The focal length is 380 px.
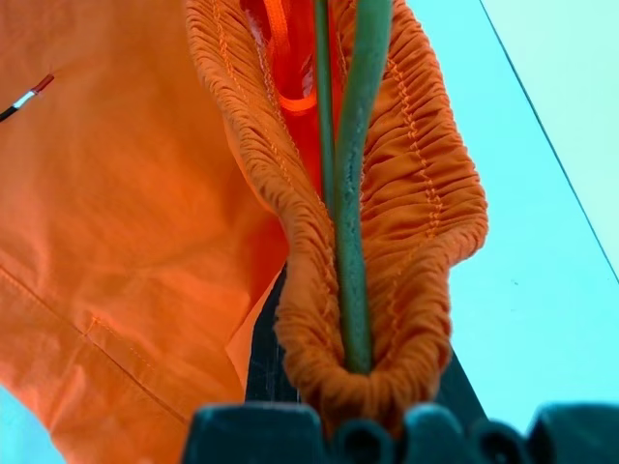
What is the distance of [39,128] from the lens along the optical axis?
0.626 ft

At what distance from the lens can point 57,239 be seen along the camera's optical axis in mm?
185

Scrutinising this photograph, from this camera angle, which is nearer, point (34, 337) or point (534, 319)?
point (34, 337)

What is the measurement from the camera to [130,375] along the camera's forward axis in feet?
0.577

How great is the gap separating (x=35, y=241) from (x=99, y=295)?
0.041m

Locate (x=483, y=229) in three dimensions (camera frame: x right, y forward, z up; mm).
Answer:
(41, 88, 0)

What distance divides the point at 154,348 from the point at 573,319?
26.8 centimetres

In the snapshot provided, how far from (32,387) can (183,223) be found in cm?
9.9

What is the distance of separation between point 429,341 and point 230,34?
107 millimetres

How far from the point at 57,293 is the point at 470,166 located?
189 mm

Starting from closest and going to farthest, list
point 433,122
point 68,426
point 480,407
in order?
1. point 480,407
2. point 433,122
3. point 68,426

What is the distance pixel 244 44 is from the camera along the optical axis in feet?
0.398

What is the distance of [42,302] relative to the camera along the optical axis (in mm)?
180

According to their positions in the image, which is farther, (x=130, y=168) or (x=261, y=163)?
(x=130, y=168)

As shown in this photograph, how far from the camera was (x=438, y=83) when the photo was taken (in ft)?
0.343

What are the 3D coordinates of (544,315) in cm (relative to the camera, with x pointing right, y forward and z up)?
(16.0, 25.3, -5.8)

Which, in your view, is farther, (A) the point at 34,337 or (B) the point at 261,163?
(A) the point at 34,337

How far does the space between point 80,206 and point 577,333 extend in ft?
1.041

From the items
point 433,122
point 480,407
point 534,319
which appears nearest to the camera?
point 480,407

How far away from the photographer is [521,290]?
0.253m

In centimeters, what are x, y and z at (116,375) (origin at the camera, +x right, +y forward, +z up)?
(-8.8, 17.6, -6.8)

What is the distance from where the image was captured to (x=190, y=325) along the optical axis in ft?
0.606

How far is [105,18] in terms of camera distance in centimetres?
20.2
